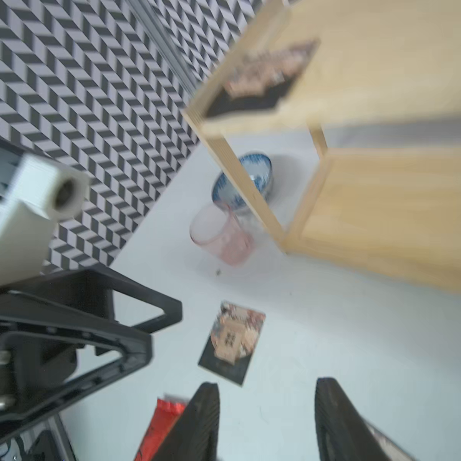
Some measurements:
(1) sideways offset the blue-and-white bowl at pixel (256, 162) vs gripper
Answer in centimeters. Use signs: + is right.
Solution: 1.4
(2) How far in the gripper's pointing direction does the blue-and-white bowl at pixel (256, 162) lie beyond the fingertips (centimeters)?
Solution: 42.9
